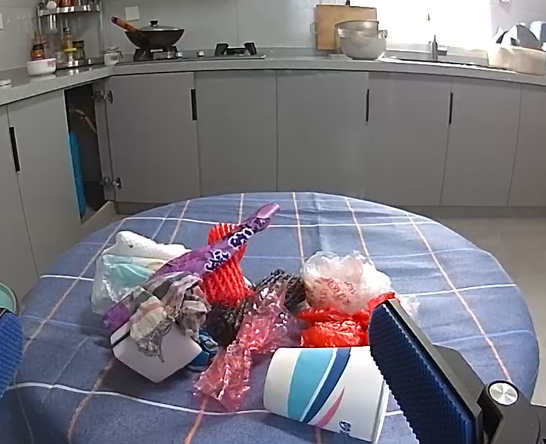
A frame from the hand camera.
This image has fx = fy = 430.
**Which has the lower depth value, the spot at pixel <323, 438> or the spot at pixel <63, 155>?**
the spot at pixel <323, 438>

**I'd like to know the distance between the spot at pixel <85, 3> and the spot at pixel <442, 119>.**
2.08 metres

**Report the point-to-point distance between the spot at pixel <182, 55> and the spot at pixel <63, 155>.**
0.96 metres

